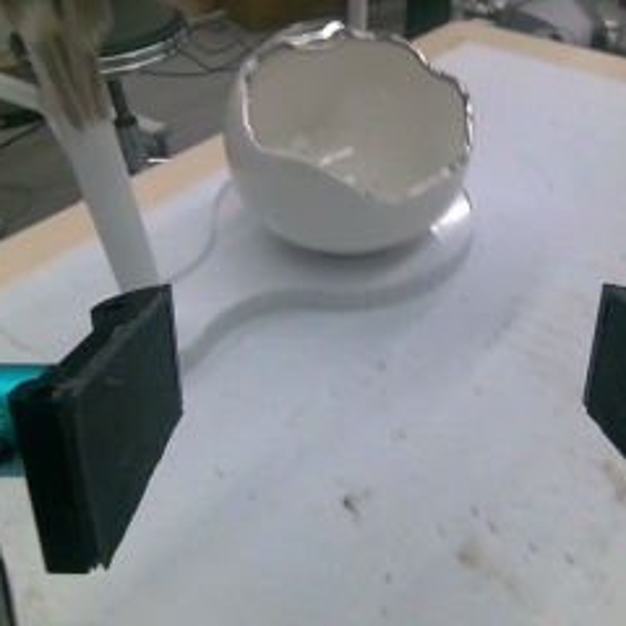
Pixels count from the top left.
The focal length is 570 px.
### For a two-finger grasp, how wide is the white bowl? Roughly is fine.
12 centimeters

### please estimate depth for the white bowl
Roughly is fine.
36 centimeters

